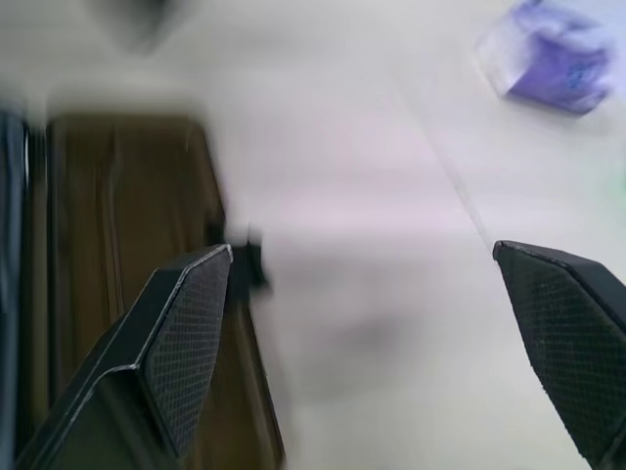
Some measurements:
The difference in camera distance, point <485, 39> minus point <130, 371>, is 38 centimeters.
The difference in camera distance, point <155, 234> minus point <45, 284>, is 3 centimeters.
The difference in camera distance, point <165, 235> minus point <608, 372>, is 14 centimeters.
The scene depth at point <321, 377> is 19 centimeters.
The actual distance between point <321, 377> and point <45, 284> is close to 13 centimeters.
